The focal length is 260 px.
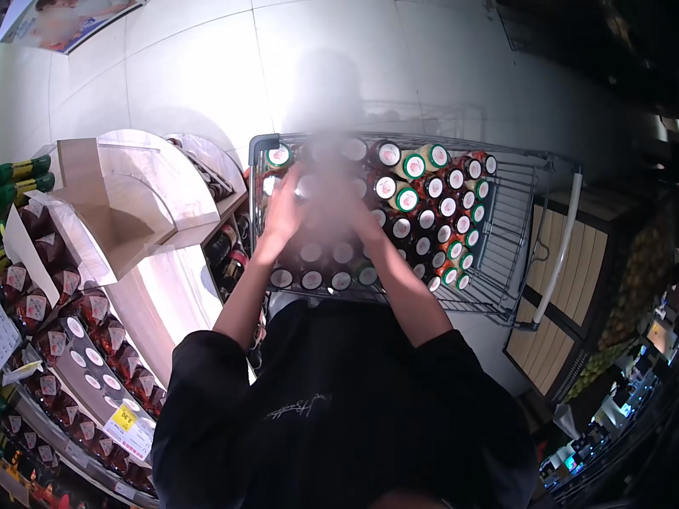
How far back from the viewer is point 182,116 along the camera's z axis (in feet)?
3.567

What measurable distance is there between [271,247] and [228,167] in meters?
0.946

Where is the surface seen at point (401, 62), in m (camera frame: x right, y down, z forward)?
(0.370, -1.073, 1.153)

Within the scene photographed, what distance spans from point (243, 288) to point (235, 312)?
0.135ft

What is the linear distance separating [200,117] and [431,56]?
4.443 feet

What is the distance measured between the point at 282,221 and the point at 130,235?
63.6 cm

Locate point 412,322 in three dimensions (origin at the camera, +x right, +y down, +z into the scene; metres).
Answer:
(0.115, 0.107, 0.393)

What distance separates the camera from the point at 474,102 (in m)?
1.278

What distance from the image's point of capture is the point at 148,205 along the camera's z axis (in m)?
0.636

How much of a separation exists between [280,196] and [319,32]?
1.235 meters

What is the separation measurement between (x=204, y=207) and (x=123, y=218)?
1.064 ft

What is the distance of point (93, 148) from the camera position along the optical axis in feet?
1.665

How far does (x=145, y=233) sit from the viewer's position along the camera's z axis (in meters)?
0.687

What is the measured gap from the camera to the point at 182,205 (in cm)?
66.5

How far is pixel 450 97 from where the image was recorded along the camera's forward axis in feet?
4.144

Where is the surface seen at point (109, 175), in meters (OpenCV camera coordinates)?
(-0.746, -0.254, 0.575)

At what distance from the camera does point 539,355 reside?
168.4 cm

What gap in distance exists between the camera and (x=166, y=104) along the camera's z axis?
40.57 inches
